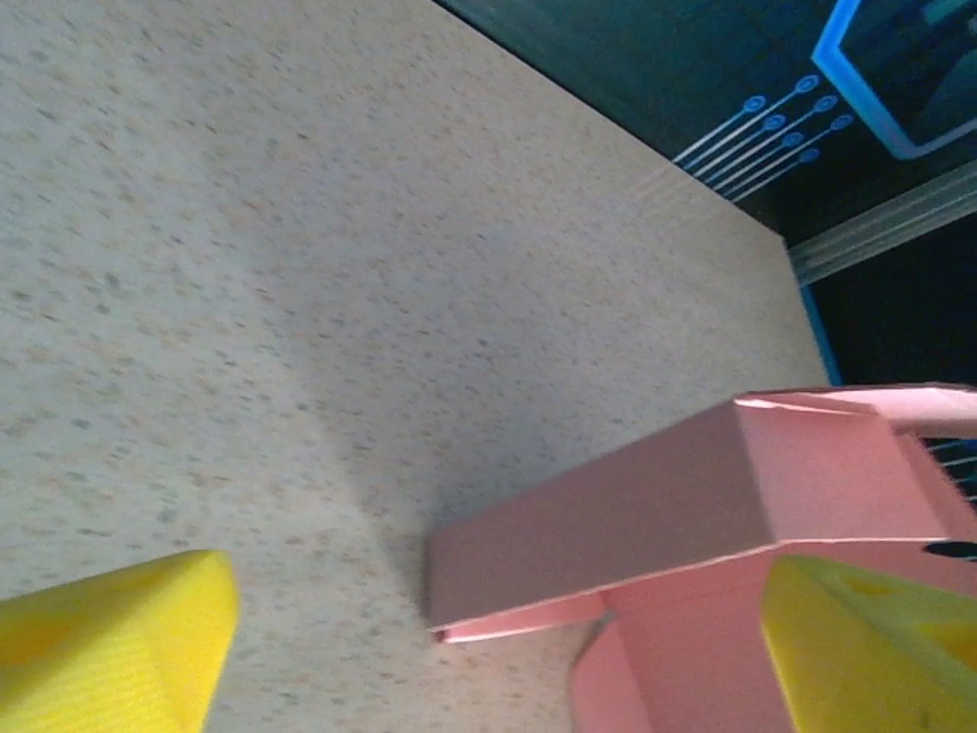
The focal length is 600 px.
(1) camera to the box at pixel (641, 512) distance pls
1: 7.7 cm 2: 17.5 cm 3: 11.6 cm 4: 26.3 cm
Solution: 2
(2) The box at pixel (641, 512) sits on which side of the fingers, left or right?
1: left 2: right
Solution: 2
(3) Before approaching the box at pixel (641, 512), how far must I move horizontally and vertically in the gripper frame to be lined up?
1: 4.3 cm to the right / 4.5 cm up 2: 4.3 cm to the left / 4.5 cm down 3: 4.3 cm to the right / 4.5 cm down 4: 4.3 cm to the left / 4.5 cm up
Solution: 3
